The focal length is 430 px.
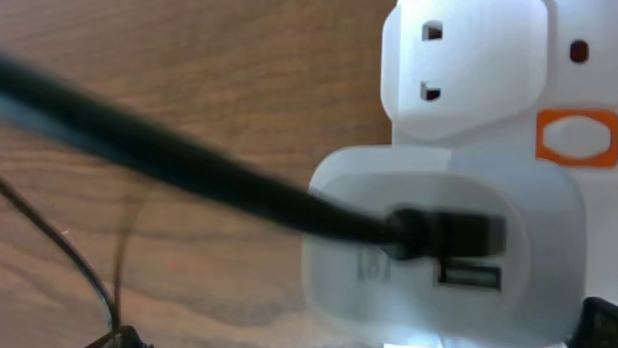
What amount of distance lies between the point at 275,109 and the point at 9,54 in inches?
8.05

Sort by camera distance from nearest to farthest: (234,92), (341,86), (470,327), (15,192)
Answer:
(470,327) → (341,86) → (234,92) → (15,192)

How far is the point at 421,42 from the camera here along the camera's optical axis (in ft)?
0.429

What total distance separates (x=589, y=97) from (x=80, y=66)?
0.253 metres

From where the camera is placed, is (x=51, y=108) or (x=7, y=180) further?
(x=7, y=180)

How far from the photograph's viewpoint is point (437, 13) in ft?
0.426

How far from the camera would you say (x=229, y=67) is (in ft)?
0.668

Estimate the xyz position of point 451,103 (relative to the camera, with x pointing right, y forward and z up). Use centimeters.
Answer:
(4.2, 12.4, 2.1)

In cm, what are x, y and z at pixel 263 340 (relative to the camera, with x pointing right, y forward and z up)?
(-1.9, 18.3, -7.2)

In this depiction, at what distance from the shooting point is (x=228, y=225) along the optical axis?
0.646ft

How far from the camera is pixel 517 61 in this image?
116mm

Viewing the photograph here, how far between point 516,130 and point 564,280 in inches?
1.88

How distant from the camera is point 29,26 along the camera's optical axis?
0.280 metres

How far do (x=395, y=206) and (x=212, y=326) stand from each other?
13.2 cm

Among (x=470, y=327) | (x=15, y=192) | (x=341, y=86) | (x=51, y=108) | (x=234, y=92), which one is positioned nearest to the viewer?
(x=51, y=108)

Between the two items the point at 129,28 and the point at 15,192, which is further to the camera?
the point at 15,192

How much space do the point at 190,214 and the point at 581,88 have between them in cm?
16.8

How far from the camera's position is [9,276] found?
272 millimetres

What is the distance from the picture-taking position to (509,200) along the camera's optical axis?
0.088m

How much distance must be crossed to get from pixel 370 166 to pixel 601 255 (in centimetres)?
6.9

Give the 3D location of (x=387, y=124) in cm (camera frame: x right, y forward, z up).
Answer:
(3.1, 16.5, 1.9)

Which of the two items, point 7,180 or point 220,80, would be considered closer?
point 220,80

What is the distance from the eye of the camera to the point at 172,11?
224 millimetres
